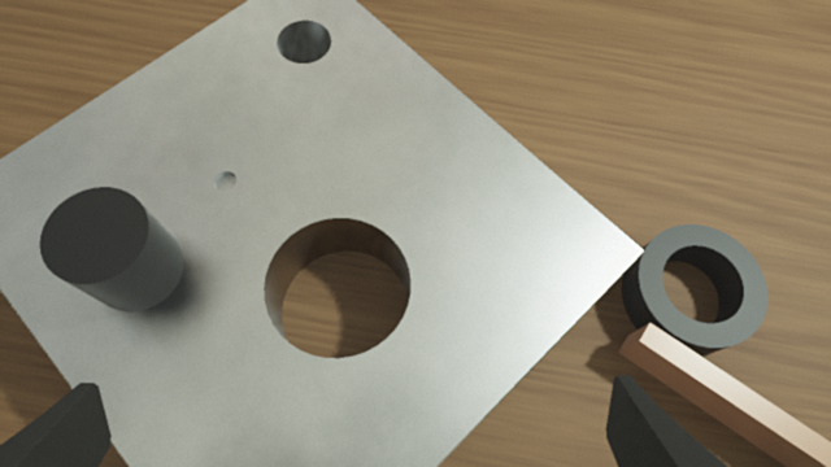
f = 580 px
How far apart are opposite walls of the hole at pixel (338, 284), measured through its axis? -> Approx. 5.2 centimetres.
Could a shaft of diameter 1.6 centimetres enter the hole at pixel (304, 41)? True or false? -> True.
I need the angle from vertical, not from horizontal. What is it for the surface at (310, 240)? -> Approx. 0 deg.
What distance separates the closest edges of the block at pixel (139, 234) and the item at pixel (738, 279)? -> Approx. 0.4 centimetres.
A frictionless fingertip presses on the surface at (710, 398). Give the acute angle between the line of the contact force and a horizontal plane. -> Approx. 0 deg.
